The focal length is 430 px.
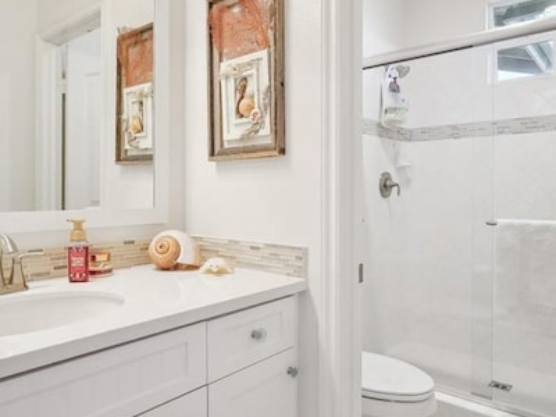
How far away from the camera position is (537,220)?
222 centimetres

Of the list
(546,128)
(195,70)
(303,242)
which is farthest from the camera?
(546,128)

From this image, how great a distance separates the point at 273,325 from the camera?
121cm

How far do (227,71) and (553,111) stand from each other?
1826mm

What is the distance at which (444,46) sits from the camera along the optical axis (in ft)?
6.93

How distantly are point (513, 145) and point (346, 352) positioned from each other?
1.71 metres

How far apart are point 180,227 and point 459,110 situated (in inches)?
67.6

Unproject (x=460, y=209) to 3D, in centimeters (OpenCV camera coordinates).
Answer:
(100, 0, 239)

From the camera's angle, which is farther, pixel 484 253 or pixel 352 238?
pixel 484 253

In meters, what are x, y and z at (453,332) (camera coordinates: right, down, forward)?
(0.94, 0.66, 2.35)

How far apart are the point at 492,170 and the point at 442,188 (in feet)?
0.88

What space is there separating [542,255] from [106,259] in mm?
1969

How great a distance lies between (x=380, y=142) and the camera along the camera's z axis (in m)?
2.41

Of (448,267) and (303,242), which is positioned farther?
(448,267)

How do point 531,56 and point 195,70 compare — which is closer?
point 195,70

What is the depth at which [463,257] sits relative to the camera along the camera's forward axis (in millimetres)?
2369

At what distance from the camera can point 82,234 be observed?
128 cm

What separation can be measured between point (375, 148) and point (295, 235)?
1.23m

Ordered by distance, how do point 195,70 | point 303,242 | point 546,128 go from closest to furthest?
point 303,242, point 195,70, point 546,128

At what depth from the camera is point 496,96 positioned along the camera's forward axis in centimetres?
238

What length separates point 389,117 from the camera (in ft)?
7.85

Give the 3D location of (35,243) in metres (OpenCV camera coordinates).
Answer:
(-0.73, 0.10, 1.27)

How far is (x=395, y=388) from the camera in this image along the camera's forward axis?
5.30 ft
